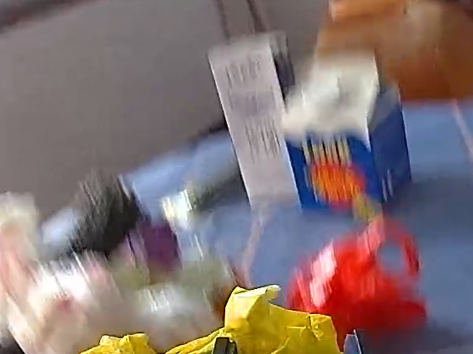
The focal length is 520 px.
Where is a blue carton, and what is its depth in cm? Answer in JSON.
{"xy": [344, 131], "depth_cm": 36.5}
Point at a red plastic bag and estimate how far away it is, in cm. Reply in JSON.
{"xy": [344, 281], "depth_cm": 25.1}
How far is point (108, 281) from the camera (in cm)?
20.6
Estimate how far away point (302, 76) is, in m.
0.39
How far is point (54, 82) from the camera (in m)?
1.61
